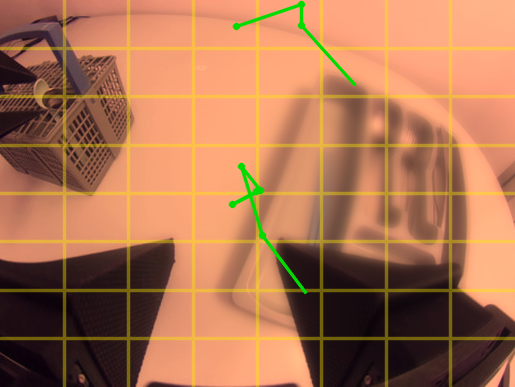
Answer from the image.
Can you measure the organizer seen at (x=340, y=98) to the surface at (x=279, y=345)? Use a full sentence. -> The straight-line distance between the organizer seen at (x=340, y=98) and the surface at (x=279, y=345) is 36.9 cm.
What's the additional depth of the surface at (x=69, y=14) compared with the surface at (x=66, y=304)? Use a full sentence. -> Relative to the surface at (x=66, y=304), the surface at (x=69, y=14) is further back by 54.7 cm.
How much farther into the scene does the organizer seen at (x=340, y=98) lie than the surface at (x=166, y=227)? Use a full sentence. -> The front-to-back separation from the surface at (x=166, y=227) back to the organizer seen at (x=340, y=98) is 11.0 cm.
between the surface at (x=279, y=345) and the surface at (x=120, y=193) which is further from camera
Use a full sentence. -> Comparing the surface at (x=120, y=193) and the surface at (x=279, y=345), the more distant object is the surface at (x=120, y=193).
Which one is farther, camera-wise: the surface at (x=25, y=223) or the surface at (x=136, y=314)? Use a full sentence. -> Checking the surface at (x=25, y=223) against the surface at (x=136, y=314), the farther from the camera turns out to be the surface at (x=25, y=223).
